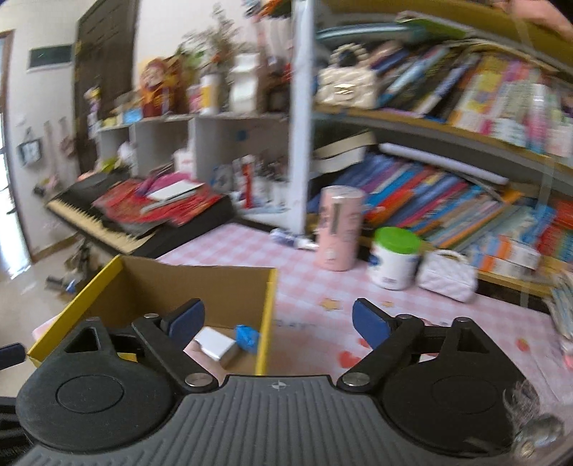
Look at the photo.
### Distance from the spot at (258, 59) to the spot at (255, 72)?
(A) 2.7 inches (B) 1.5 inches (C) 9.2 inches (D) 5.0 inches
B

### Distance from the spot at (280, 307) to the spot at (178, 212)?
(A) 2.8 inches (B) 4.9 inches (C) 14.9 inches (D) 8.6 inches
C

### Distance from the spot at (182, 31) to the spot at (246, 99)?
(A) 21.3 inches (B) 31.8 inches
B

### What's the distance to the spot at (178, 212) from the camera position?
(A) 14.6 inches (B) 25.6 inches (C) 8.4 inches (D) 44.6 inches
B

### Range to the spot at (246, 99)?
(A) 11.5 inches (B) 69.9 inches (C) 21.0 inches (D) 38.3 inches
C

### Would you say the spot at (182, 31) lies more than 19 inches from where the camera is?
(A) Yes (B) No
A

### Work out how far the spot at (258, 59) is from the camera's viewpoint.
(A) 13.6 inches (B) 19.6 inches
B

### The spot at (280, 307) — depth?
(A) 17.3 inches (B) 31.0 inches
A

